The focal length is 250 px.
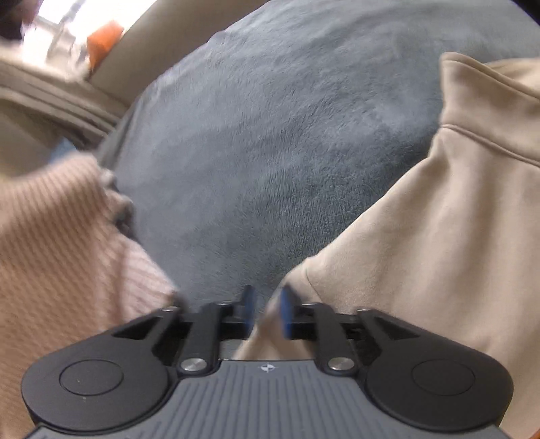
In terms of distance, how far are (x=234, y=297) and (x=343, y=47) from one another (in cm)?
25.9

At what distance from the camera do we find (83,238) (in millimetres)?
254

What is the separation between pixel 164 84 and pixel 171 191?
0.298 metres

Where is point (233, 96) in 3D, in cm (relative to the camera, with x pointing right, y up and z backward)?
(-4.4, 16.0, -26.3)

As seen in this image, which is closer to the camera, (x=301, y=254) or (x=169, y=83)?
(x=301, y=254)

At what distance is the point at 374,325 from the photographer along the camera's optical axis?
0.077m

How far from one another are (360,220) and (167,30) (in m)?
1.173

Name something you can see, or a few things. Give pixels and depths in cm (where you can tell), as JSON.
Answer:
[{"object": "ribbed pink knit", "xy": [68, 253], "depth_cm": 23.5}, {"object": "blanket", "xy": [270, 134], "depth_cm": 21.2}, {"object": "beige garment", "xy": [431, 236]}]

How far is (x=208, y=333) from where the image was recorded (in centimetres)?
7.3

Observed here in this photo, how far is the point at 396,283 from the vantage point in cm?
11.3

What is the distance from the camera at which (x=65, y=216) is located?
236 mm

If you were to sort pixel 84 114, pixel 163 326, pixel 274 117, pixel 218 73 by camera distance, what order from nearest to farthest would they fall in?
pixel 163 326 < pixel 274 117 < pixel 218 73 < pixel 84 114

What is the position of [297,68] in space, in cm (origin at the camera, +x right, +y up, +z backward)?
(2.9, 17.1, -22.2)

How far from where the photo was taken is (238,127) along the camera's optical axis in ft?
0.782

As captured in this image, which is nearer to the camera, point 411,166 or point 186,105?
point 411,166

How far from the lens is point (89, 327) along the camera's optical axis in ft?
0.711

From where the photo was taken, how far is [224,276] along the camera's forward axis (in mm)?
194

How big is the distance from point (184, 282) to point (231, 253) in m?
0.059
